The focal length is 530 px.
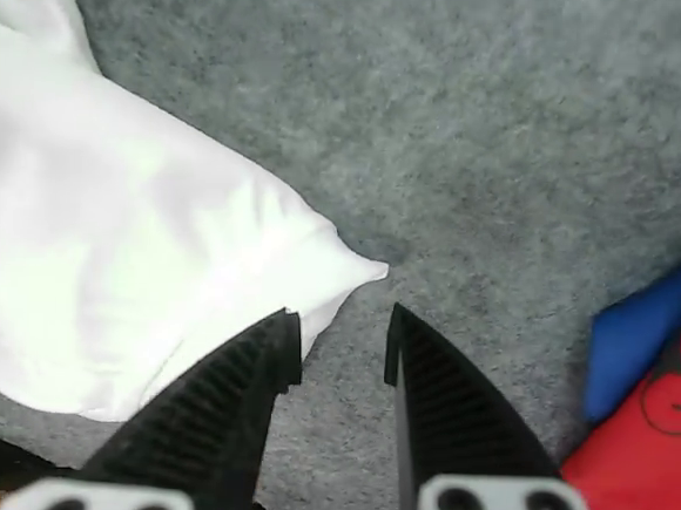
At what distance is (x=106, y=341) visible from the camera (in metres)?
0.193

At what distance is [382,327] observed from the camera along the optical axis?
193mm

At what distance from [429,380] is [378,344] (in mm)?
94

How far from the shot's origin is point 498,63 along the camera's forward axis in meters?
0.138

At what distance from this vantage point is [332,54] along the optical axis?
140mm

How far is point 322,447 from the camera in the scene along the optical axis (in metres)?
0.238

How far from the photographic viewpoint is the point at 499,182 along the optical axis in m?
0.157

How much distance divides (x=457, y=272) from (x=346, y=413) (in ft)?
0.276

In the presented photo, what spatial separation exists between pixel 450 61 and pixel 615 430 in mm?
127

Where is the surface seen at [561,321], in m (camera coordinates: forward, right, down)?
(0.185, 0.076, 0.023)

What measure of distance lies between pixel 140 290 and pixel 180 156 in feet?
0.181

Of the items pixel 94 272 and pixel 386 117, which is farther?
pixel 94 272

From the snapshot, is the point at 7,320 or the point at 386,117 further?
the point at 7,320

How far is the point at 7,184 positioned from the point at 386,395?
15.4 cm

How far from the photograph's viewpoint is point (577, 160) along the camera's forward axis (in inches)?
5.96

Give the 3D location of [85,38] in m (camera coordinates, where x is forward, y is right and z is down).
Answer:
(0.142, -0.068, -0.058)

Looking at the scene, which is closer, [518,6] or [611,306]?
[518,6]

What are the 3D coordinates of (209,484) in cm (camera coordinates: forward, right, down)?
(7.9, -2.0, 3.4)

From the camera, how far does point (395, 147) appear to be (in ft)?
0.502

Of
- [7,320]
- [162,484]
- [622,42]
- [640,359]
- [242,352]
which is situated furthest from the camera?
[7,320]

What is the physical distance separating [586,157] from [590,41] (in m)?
0.032

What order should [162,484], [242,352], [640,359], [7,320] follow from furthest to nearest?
[7,320], [640,359], [242,352], [162,484]

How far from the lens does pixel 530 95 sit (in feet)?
0.467
